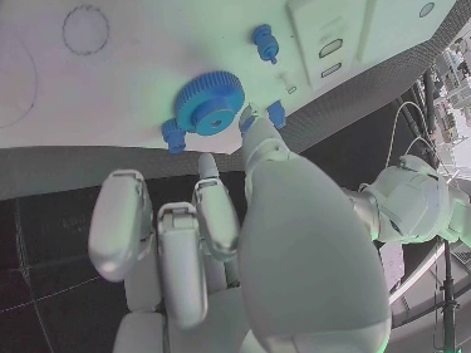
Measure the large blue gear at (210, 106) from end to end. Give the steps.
Physical size ≈ 4.4 cm
Opposite edges: (200, 76), (218, 130)
Apparent size = sqrt((218 - 200)^2 + (130 - 76)^2) = 57 px
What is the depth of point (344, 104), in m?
0.32
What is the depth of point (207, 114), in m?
0.12
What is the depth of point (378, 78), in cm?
24.0
